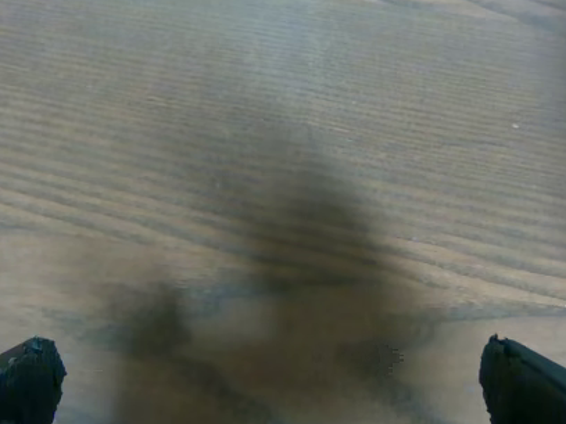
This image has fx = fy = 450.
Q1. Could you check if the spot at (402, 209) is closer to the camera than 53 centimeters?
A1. Yes

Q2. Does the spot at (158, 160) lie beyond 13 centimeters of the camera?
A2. Yes

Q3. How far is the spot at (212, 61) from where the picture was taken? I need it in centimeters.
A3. 24.9 centimeters

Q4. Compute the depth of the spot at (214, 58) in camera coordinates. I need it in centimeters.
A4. 24.9 centimeters

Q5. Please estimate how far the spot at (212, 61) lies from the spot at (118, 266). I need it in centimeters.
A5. 12.5 centimeters

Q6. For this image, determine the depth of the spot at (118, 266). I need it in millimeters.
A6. 194 millimeters

